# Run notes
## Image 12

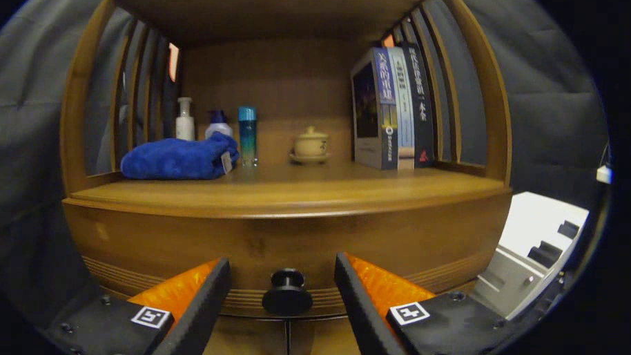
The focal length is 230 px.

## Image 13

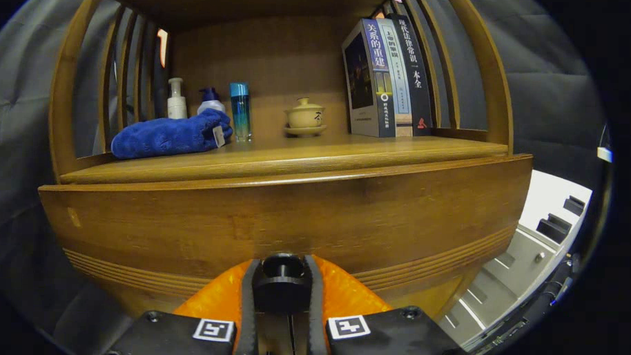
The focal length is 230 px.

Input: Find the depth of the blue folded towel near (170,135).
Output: 0.281 meters
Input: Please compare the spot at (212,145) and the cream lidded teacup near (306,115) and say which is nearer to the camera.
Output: The spot at (212,145)
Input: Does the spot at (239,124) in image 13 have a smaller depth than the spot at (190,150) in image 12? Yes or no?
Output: No
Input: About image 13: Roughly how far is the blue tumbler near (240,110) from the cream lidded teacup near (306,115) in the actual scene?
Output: 0.164 meters
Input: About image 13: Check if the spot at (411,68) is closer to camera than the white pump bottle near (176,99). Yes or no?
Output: Yes
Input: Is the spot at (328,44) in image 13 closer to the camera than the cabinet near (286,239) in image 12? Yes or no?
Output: No
